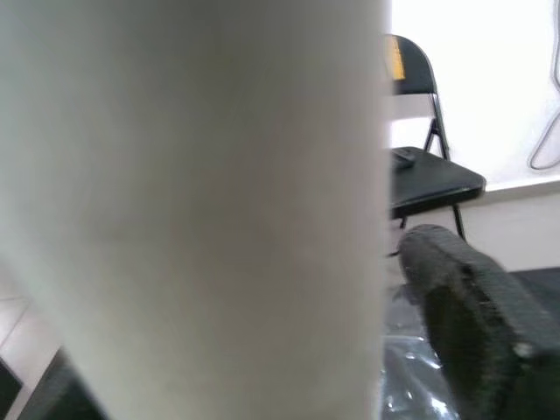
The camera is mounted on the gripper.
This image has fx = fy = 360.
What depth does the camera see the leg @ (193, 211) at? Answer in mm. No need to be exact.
56 millimeters.
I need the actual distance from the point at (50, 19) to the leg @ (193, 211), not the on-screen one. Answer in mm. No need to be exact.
80 millimeters.
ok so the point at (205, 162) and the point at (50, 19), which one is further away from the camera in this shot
The point at (50, 19).
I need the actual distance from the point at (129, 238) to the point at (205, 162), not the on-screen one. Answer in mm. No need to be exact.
18 millimeters.
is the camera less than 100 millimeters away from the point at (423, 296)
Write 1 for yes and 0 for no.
1
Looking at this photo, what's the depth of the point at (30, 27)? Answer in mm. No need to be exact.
97 millimeters.
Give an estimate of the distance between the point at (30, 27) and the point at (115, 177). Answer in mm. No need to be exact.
72 millimeters.
